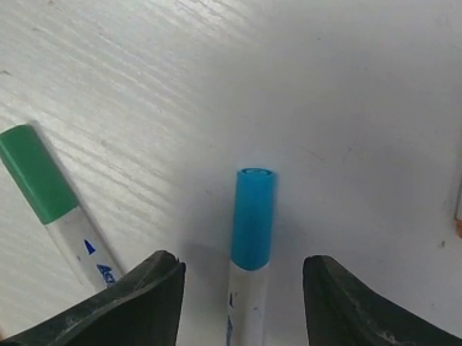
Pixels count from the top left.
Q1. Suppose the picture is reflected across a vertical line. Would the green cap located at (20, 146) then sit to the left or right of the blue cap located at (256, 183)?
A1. right

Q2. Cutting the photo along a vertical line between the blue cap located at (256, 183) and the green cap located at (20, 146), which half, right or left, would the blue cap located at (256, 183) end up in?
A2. right

